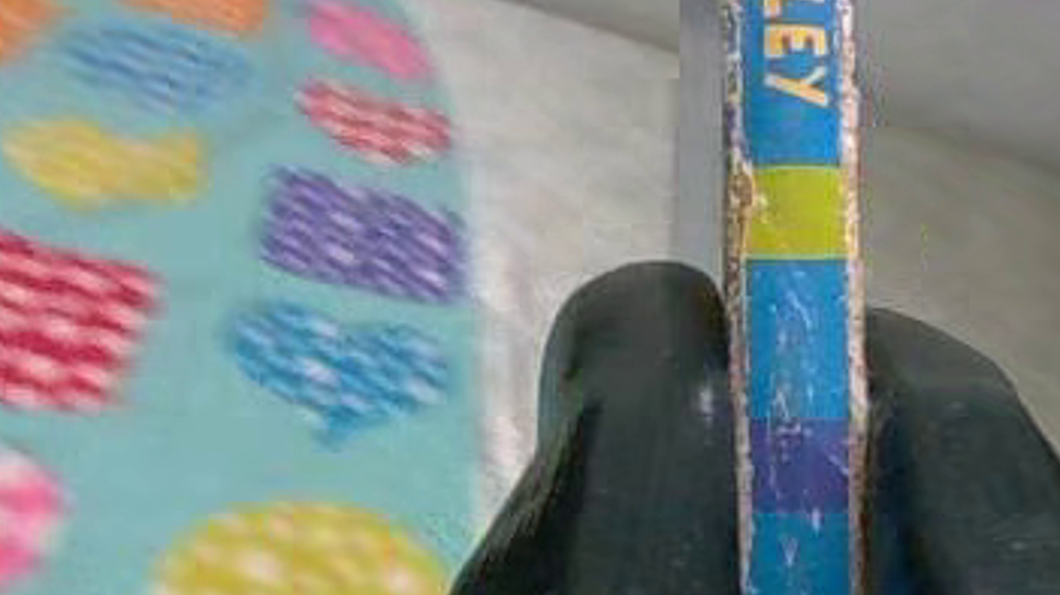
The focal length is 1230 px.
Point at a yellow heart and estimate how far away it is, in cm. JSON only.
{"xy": [80, 164], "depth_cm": 74.1}
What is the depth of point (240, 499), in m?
0.565
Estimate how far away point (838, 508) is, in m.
0.071
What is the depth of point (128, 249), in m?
0.691
